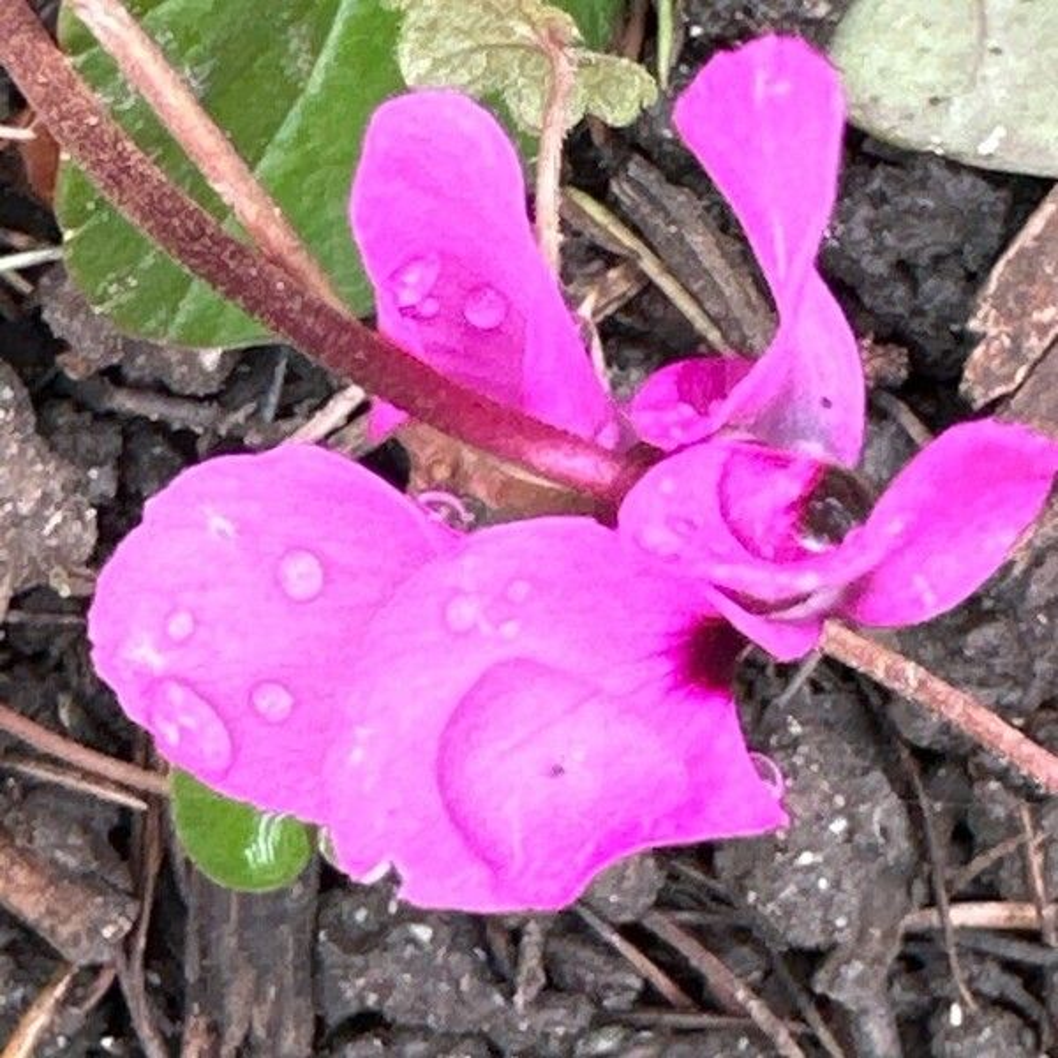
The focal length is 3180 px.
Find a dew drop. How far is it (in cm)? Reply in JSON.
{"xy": [191, 727], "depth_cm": 9.2}
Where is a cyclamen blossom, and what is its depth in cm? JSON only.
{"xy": [542, 616], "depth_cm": 8.7}
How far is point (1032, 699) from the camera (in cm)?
13.2
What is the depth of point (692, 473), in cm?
8.8
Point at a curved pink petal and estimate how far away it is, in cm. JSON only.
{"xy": [538, 723], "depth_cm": 8.8}
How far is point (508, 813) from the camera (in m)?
0.089
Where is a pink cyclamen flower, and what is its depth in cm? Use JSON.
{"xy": [424, 679], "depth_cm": 8.7}
